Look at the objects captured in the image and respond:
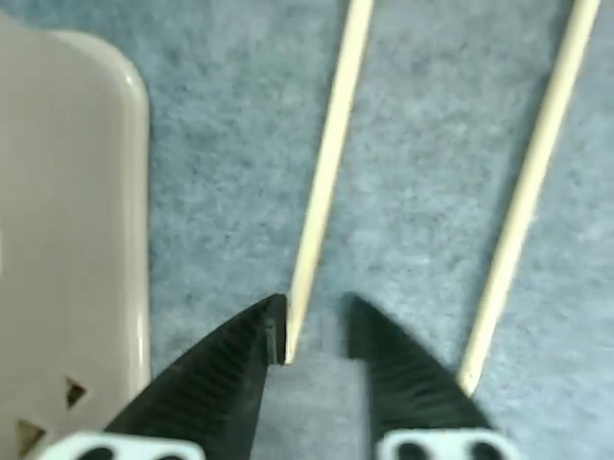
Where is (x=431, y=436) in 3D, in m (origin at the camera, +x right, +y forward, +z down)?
(0.020, 0.076, 0.036)

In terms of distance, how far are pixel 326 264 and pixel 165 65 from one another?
74 mm

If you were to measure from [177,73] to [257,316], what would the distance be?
73 millimetres

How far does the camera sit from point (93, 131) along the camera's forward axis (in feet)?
0.361

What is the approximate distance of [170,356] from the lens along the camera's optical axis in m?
0.136

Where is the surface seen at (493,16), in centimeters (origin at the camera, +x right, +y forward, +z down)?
(4.9, 12.0, -5.9)

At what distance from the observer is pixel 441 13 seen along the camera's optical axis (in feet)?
0.395

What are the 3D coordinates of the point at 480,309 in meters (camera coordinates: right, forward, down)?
(0.049, 0.130, 0.024)

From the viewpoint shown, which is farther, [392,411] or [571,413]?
[571,413]

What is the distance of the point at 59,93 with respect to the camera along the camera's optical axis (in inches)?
3.84

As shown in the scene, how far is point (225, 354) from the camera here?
10.0 centimetres

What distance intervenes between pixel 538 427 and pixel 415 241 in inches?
2.76

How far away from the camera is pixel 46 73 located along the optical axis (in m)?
0.094

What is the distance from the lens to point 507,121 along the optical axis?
123mm

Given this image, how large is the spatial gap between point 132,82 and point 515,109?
0.109 metres

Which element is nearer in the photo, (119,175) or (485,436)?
(485,436)

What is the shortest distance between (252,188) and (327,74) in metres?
0.039

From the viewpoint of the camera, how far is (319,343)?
13.3 centimetres

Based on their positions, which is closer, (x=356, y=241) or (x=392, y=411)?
(x=392, y=411)

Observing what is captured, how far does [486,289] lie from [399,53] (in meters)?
0.073

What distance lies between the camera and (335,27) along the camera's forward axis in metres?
0.122
